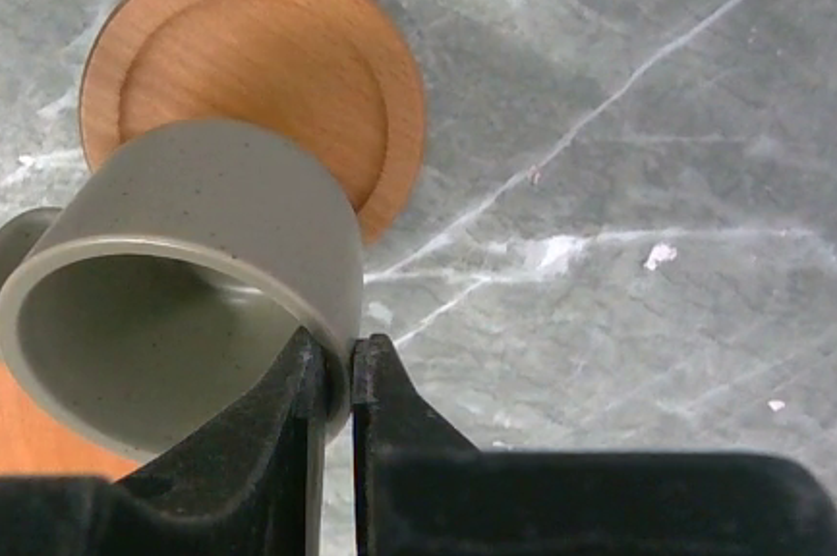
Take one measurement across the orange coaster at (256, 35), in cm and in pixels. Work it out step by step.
True size ≈ 8.4 cm
Edge pixels: (100, 36), (423, 121)
Size in pixels = √((423 − 100)² + (121 − 36)²) = 334 px
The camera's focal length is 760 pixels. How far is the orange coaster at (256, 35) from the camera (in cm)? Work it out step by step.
Distance from the camera = focal length × true size / size in pixels = 760 × 8.4 / 334 = 19.1 cm
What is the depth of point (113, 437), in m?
0.156
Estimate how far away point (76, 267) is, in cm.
15.2
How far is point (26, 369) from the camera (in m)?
0.144
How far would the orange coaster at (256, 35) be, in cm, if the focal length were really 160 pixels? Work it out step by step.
Distance from the camera = focal length × true size / size in pixels = 160 × 8.4 / 334 = 4.0 cm
